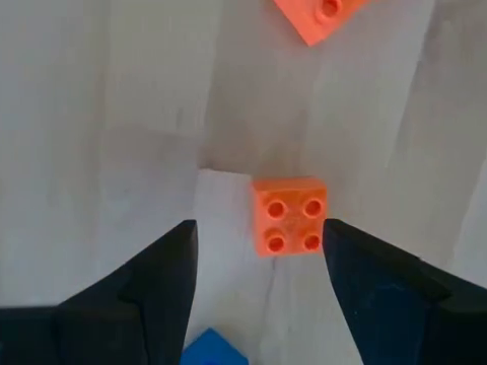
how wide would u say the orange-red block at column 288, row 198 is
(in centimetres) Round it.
Approx. 3cm.

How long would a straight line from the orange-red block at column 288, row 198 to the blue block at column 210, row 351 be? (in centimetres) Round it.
Approx. 10cm.

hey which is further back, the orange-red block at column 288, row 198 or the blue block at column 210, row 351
The blue block.

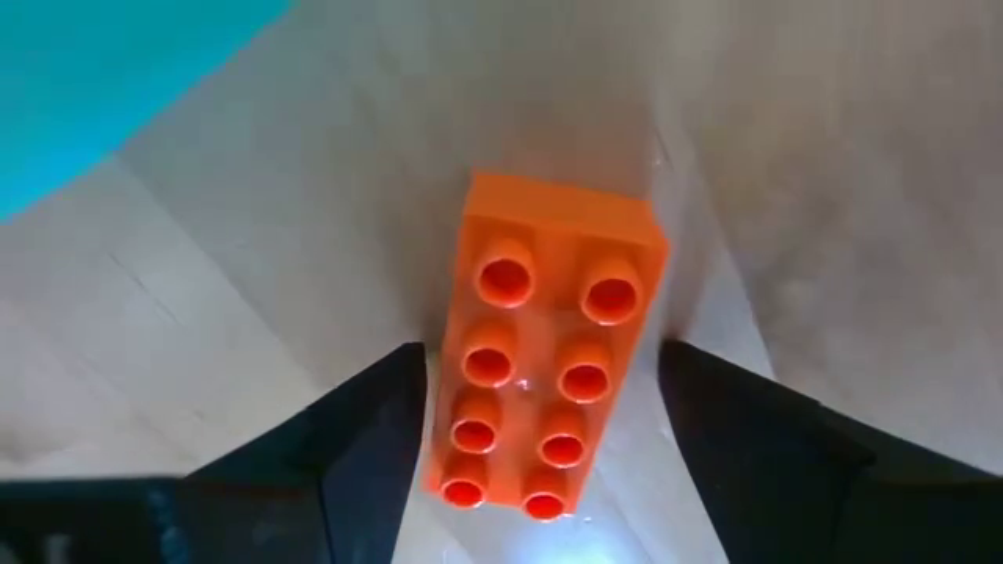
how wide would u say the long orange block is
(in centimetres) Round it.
Approx. 3cm.

